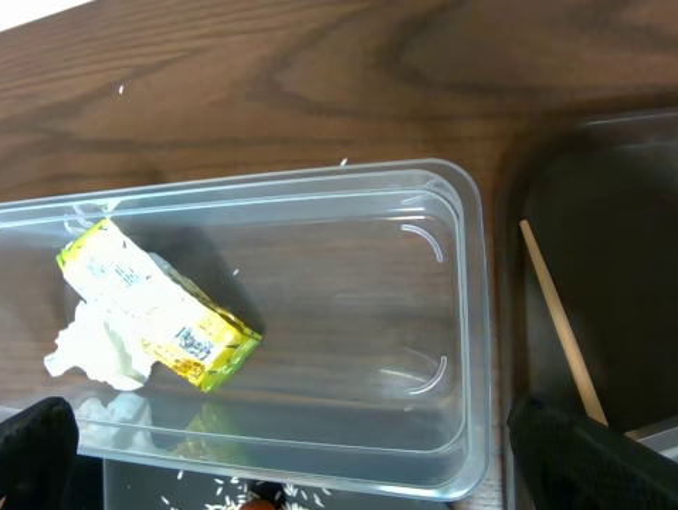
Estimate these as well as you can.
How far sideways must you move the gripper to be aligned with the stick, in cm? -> right 14.3
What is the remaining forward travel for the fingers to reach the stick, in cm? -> 13.9
